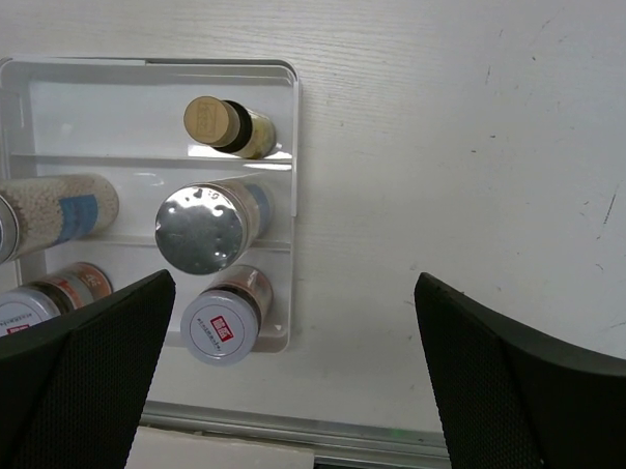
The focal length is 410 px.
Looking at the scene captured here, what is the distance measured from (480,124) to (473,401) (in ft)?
1.109

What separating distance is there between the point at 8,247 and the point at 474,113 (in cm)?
39.0

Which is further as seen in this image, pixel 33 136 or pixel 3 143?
pixel 33 136

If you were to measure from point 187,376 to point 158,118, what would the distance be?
0.270 m

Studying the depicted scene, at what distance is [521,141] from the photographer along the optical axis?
0.379 metres

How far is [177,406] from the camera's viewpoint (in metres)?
0.445

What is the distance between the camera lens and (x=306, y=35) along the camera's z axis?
14.73 inches

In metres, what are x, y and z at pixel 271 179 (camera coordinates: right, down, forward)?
(-0.041, -0.053, 0.393)

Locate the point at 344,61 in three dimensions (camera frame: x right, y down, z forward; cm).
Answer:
(2.9, -16.1, 37.6)

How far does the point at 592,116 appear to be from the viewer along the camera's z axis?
37.2 centimetres

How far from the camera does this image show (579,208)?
38.6cm

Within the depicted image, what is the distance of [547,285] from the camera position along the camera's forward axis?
15.75 inches

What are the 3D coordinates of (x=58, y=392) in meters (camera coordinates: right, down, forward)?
(-0.053, 0.033, 0.082)

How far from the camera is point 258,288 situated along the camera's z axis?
1.209 ft

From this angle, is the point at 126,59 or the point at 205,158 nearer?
the point at 126,59

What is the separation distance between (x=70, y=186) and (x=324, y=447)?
36.8cm

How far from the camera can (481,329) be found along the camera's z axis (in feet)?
0.302

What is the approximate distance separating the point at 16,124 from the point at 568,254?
541 millimetres

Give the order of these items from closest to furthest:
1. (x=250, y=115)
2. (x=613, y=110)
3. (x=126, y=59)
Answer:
(x=250, y=115) → (x=126, y=59) → (x=613, y=110)

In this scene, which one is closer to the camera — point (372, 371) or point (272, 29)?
point (272, 29)

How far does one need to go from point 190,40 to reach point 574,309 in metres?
0.457

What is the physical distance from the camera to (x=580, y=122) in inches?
14.72

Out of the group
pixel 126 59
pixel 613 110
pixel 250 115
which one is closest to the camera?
pixel 250 115
